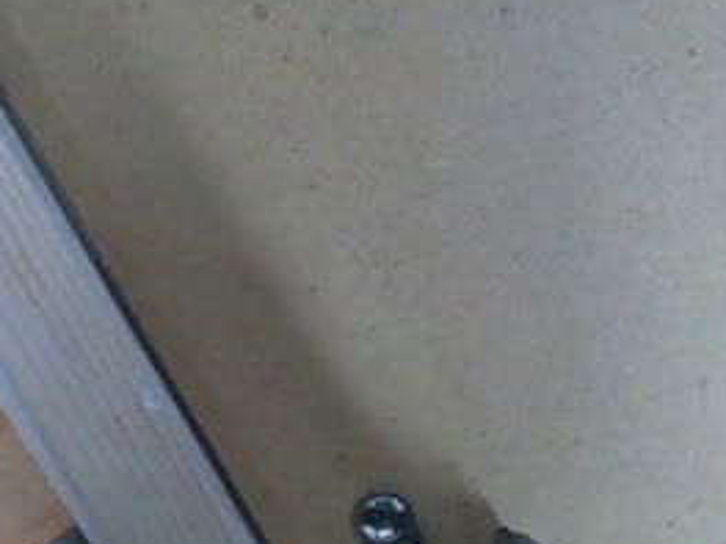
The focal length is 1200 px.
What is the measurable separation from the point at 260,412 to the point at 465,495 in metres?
0.029

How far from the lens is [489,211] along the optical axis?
14.8cm

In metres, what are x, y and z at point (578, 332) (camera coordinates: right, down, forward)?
(0.027, 0.008, 0.153)

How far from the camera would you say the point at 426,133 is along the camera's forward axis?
145 mm

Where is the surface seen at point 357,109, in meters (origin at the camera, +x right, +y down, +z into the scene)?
(-0.001, -0.019, 0.143)

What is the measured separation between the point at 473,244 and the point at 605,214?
0.017 metres

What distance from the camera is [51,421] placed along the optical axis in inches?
5.39

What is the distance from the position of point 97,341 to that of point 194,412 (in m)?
0.016

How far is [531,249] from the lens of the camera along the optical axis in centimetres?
15.0

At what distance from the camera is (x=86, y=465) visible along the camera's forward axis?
5.47 inches

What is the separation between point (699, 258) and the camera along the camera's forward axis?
6.02 inches

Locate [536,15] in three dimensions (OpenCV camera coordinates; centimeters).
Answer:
(2.0, -2.9, 14.4)

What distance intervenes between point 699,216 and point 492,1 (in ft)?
0.123

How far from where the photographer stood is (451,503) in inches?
6.10

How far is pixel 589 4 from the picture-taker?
0.144 meters

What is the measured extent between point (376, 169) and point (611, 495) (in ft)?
0.176

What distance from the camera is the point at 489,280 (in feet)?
0.491
